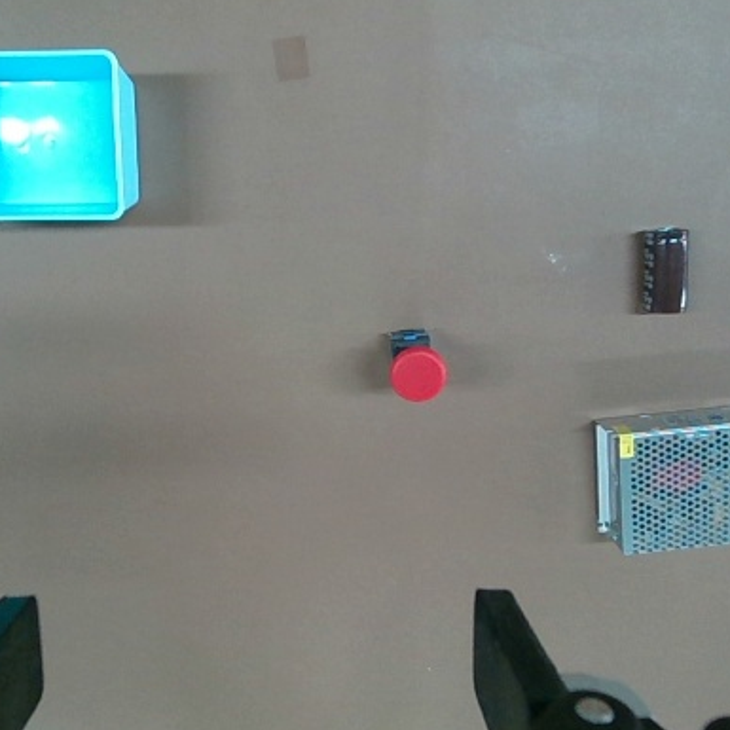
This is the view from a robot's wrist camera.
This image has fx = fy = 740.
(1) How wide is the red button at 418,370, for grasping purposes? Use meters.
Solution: Maybe 0.038 meters.
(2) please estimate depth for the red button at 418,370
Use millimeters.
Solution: I'd estimate 501 millimeters.
